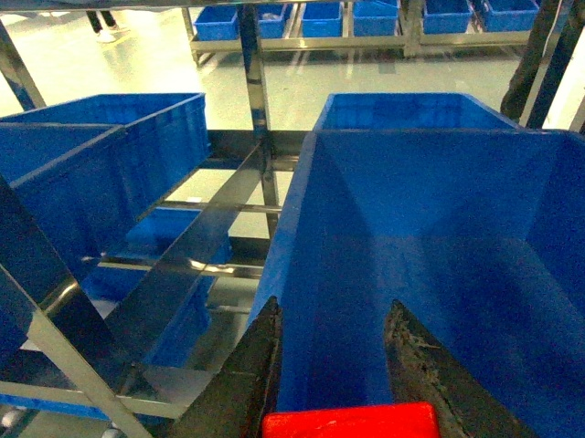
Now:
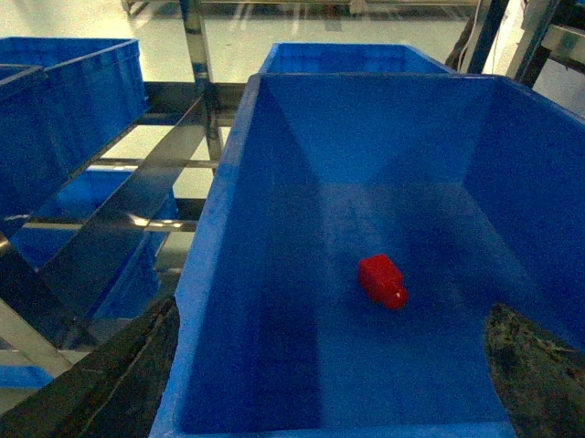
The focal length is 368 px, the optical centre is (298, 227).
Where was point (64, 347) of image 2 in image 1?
[122, 392]
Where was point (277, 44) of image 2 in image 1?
[332, 94]
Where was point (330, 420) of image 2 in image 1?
out of view
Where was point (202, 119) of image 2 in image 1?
[259, 165]
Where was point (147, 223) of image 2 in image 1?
[204, 266]
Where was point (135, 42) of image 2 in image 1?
[202, 95]
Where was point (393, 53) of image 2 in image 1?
[449, 101]
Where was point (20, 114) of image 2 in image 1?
[102, 167]
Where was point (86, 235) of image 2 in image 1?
[149, 282]
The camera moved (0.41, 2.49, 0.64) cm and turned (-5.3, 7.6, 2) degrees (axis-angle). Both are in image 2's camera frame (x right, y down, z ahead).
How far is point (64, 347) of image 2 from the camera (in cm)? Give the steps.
Match in image 1: (122, 392)
Lens distortion: small
With the camera's turn undone = (122, 392) rotated by (5.3, -7.6, -2) degrees = (72, 370)
Parallax in y = 370 - 347 = 23 px
Pixels from centre = 370 - 227 = 143 px
Depth = (focal length * move down - pixels from centre * move ahead) / parallax = (368 * 2.49 - 143 * 0.64) / 23 = (916.32 - 91.52) / 23 = 824.8 / 23 = 35.9 cm
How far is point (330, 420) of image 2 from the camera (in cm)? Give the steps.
Match in image 1: out of view, so can't triangulate
Depth ~ 29.7 cm
